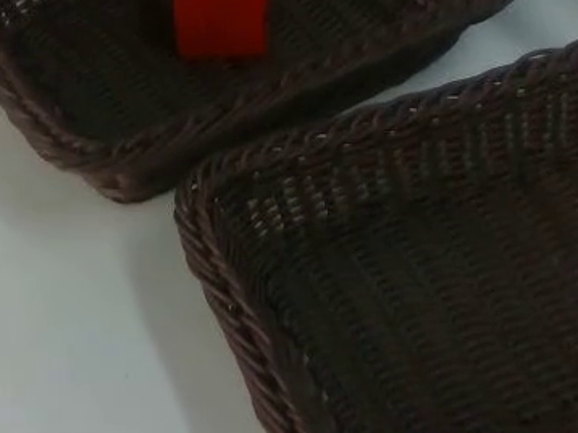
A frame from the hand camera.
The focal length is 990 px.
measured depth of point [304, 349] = 45.3 cm.
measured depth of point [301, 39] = 57.1 cm.
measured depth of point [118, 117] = 52.6 cm.
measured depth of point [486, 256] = 49.4 cm.
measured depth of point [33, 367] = 45.3 cm.
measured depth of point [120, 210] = 51.2 cm.
